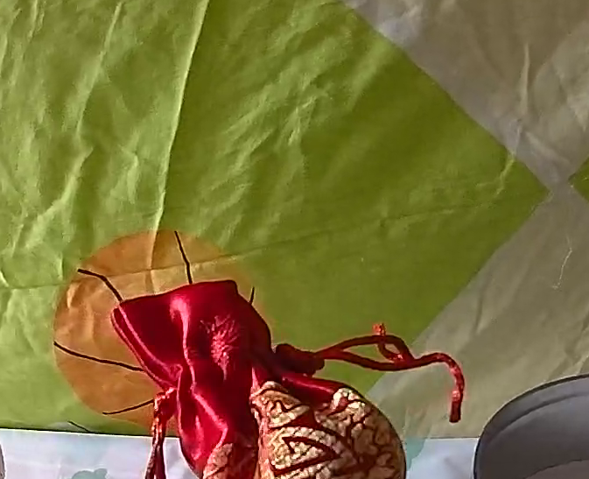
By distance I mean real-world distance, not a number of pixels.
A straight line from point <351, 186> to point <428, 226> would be 0.05 m long.
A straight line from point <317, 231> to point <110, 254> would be 0.13 m long.
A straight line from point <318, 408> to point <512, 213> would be 0.24 m long.
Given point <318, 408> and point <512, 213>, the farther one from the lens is point <512, 213>.
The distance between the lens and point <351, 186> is 0.30 m.
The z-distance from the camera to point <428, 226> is 0.31 m.
